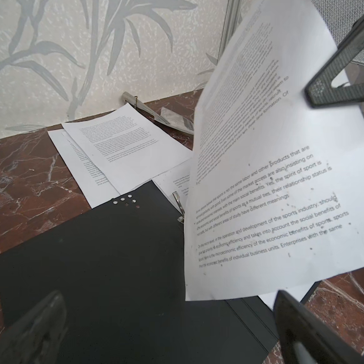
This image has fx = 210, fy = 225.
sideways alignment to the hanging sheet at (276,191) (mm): 88 right
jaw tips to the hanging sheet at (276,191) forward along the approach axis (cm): 8.7
